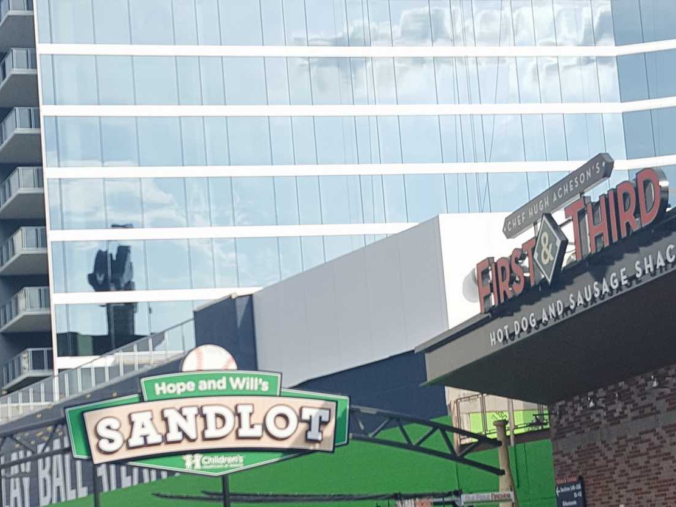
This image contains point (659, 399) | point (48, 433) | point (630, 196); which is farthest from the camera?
point (48, 433)

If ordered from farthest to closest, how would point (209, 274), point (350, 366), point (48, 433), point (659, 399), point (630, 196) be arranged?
point (209, 274) > point (48, 433) > point (350, 366) > point (659, 399) > point (630, 196)

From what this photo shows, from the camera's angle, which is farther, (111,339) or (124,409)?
(111,339)

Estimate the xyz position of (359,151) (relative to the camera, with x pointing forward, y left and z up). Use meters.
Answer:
(61.41, -0.94, 4.52)

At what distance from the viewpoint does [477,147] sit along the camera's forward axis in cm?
6271

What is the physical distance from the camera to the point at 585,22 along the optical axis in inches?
2612

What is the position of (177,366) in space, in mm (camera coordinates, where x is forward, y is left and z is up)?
(40985, 4747, -3344)

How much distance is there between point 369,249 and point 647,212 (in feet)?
55.6

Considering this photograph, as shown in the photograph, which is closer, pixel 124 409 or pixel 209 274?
pixel 124 409

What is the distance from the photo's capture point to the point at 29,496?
4656 centimetres

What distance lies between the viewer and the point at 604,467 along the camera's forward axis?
23703mm

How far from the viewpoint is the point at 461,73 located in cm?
6393

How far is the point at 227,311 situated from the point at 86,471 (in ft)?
27.7

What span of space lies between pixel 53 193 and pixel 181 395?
1488 inches

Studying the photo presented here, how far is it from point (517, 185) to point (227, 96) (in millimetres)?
13772

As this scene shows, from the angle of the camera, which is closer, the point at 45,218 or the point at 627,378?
the point at 627,378

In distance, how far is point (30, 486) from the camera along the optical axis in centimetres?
4672

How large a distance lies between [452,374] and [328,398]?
86.6 inches

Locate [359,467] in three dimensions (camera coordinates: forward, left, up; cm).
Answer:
(3147, -50, -486)

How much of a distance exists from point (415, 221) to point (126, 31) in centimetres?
1504

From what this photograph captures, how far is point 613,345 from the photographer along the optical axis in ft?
68.7

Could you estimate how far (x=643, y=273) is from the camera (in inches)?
694

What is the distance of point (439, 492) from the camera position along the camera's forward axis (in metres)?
24.7
